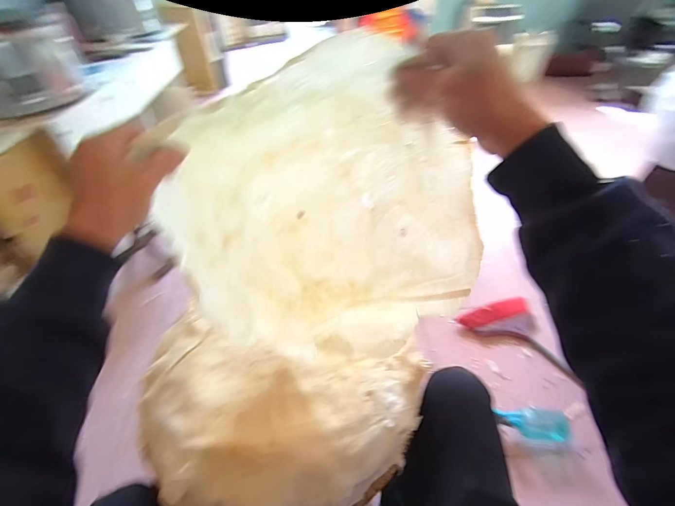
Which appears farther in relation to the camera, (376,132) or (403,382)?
(403,382)

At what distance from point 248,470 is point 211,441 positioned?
0.06 metres

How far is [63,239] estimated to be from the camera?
0.24 metres

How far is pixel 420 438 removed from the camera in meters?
0.51

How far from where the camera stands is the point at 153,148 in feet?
0.97

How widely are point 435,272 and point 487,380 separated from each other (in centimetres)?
85.9

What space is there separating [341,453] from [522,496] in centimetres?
74.3

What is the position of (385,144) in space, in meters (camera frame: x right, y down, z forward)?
(0.051, -0.115, 0.326)

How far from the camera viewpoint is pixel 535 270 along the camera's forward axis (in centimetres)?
26.9

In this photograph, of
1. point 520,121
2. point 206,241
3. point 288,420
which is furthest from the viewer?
point 288,420

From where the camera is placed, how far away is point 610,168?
40.27 inches

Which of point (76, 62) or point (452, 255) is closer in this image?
point (452, 255)

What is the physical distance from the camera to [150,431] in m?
0.48

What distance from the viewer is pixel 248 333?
19.37 inches

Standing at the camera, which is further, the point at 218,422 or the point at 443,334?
the point at 443,334

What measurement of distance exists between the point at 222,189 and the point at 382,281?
0.730ft

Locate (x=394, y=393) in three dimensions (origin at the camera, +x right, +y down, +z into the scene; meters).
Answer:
(0.085, 0.212, 0.464)

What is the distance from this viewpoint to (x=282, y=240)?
0.40 meters

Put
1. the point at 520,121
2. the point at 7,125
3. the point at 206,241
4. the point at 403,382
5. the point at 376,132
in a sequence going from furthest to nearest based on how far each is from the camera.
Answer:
the point at 7,125 > the point at 403,382 > the point at 206,241 > the point at 376,132 > the point at 520,121

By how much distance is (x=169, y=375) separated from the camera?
485 mm

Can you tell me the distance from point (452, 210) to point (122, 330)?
1.30 meters

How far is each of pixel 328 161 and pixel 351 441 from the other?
1.216 ft

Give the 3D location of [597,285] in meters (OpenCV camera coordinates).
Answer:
(0.189, 0.024, 0.224)
